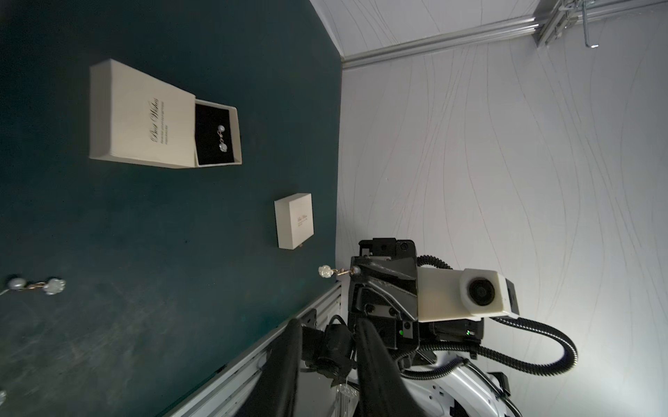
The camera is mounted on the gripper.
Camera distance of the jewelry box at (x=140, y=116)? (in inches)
8.5 in.
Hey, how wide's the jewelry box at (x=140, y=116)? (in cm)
8.0 cm.
